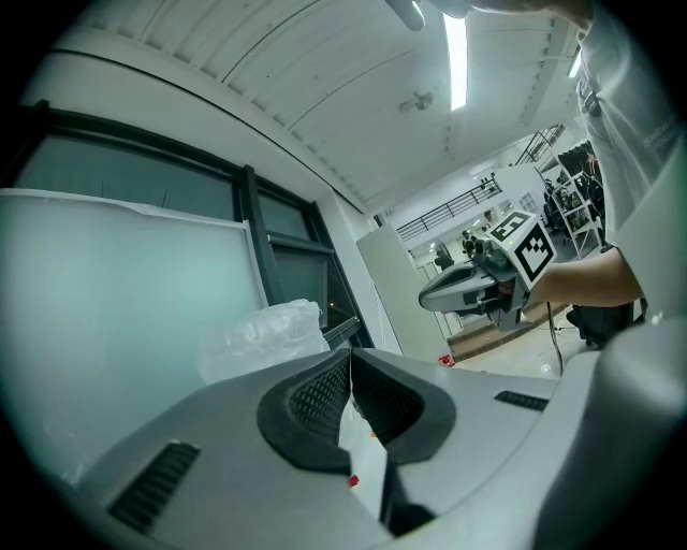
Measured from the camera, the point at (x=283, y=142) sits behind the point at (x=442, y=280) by 0.90 metres.
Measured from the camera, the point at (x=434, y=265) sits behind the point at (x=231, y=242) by 1.23 metres.
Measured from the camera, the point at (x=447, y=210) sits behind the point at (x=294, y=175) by 4.39 metres.
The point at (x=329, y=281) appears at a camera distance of 1.71 metres.
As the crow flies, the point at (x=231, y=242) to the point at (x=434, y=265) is 2.28 metres.
